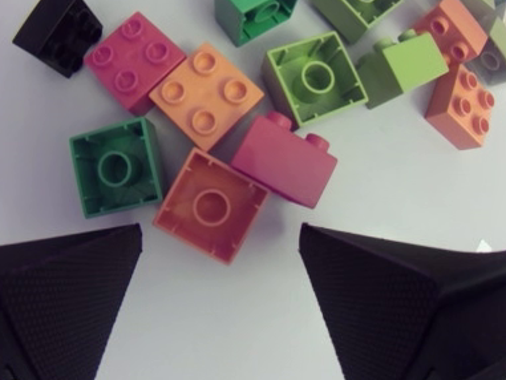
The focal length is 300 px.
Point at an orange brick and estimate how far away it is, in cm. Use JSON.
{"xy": [209, 206], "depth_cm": 10.6}
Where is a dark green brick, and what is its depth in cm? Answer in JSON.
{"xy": [116, 168], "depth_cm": 11.6}
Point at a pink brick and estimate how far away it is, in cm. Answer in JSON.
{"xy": [284, 158], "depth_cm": 9.7}
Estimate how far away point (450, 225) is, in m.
0.125
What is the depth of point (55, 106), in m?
0.129
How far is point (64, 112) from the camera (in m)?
0.129
